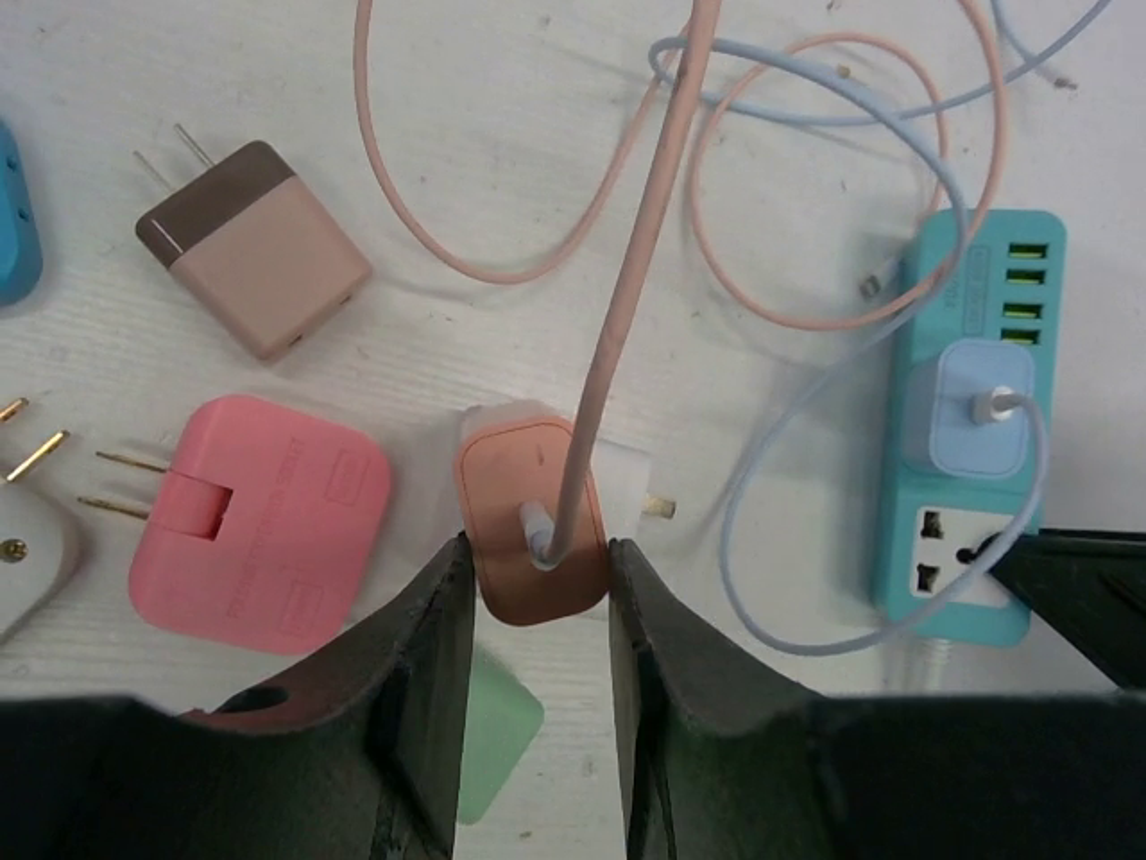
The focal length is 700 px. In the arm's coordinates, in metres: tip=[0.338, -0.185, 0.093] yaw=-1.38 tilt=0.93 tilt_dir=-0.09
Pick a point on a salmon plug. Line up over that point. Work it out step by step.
Salmon plug: pixel (521, 486)
Going straight down, the gripper lands at: (546, 551)
Error right in the image: about -0.009 m
Error up in the image: about 0.014 m
Image right, in the arm's axes = (cos(yaw), sin(yaw)) = (cos(-1.38), sin(-1.38)) = (0.190, -0.982)
Image up, in the arm's axes = (-sin(yaw), cos(yaw)) = (0.982, 0.190)
Move = error right * image right + error up * image up = -0.009 * (0.190, -0.982) + 0.014 * (0.982, 0.190) = (0.012, 0.011) m
Goal = tip + move = (0.338, -0.185) + (0.012, 0.011) = (0.350, -0.174) m
Distance to move = sqrt(0.012^2 + 0.011^2) = 0.016 m
Lined up to begin with (within 0.02 m)? 0.016 < 0.02, so yes
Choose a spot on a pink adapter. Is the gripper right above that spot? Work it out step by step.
Pink adapter: pixel (260, 520)
Going straight down, the gripper lands at: (546, 551)
Error right in the image: about -0.060 m
Error up in the image: about 0.002 m
Image right, in the arm's axes = (cos(yaw), sin(yaw)) = (cos(-1.38), sin(-1.38)) = (0.190, -0.982)
Image up, in the arm's axes = (-sin(yaw), cos(yaw)) = (0.982, 0.190)
Move = error right * image right + error up * image up = -0.060 * (0.190, -0.982) + 0.002 * (0.982, 0.190) = (-0.009, 0.059) m
Goal = tip + move = (0.338, -0.185) + (-0.009, 0.059) = (0.329, -0.126) m
Distance to move = sqrt((-0.009)^2 + 0.059^2) = 0.060 m
Lined up (within 0.02 m)? 0.060 >= 0.02, so no
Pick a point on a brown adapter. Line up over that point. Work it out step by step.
Brown adapter: pixel (253, 242)
Going straight down, the gripper lands at: (546, 551)
Error right in the image: about -0.062 m
Error up in the image: about 0.074 m
Image right, in the arm's axes = (cos(yaw), sin(yaw)) = (cos(-1.38), sin(-1.38)) = (0.190, -0.982)
Image up, in the arm's axes = (-sin(yaw), cos(yaw)) = (0.982, 0.190)
Move = error right * image right + error up * image up = -0.062 * (0.190, -0.982) + 0.074 * (0.982, 0.190) = (0.061, 0.075) m
Goal = tip + move = (0.338, -0.185) + (0.061, 0.075) = (0.399, -0.110) m
Distance to move = sqrt(0.061^2 + 0.075^2) = 0.097 m
Lined up to begin with (within 0.02 m)? 0.097 >= 0.02, so no
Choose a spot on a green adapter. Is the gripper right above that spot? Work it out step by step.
Green adapter: pixel (493, 731)
Going straight down, the gripper lands at: (546, 551)
Error right in the image: about 0.003 m
Error up in the image: about -0.059 m
Image right, in the arm's axes = (cos(yaw), sin(yaw)) = (cos(-1.38), sin(-1.38)) = (0.190, -0.982)
Image up, in the arm's axes = (-sin(yaw), cos(yaw)) = (0.982, 0.190)
Move = error right * image right + error up * image up = 0.003 * (0.190, -0.982) + (-0.059) * (0.982, 0.190) = (-0.057, -0.014) m
Goal = tip + move = (0.338, -0.185) + (-0.057, -0.014) = (0.281, -0.199) m
Distance to move = sqrt((-0.057)^2 + (-0.014)^2) = 0.059 m
Lined up (within 0.02 m)? 0.059 >= 0.02, so no
